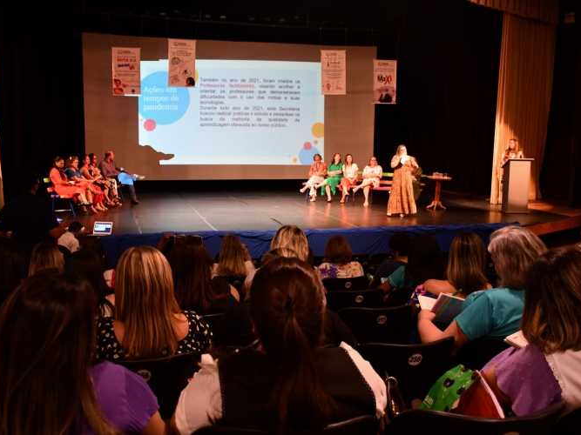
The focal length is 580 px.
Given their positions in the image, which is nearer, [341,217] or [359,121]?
[341,217]

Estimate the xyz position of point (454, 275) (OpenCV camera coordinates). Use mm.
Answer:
(798, 282, 2820)

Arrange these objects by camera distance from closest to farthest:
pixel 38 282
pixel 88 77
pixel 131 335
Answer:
pixel 38 282 < pixel 131 335 < pixel 88 77

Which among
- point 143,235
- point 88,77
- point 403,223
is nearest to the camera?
point 143,235

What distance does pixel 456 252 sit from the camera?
2.82 metres

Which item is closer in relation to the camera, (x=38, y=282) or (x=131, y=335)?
(x=38, y=282)

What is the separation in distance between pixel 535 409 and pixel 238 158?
11.1 m

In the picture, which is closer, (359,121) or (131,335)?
(131,335)

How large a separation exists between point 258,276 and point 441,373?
130cm

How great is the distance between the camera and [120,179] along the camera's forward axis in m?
10.7

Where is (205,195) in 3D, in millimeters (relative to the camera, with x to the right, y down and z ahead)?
(-1820, -474, 12393)

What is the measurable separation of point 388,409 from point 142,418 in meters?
0.80

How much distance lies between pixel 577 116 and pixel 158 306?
11.5 meters

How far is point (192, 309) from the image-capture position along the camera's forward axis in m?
2.95

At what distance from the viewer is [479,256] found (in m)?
2.80

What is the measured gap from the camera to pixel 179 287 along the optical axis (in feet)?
9.71

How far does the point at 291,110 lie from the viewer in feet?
40.3

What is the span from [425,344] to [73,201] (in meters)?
8.10

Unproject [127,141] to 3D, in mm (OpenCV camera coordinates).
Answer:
(-3328, -1558, 11892)

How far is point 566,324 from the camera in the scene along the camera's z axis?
1.60 metres

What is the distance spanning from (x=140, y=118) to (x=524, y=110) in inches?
306

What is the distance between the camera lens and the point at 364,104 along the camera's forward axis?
43.1ft

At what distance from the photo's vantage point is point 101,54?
11.4m
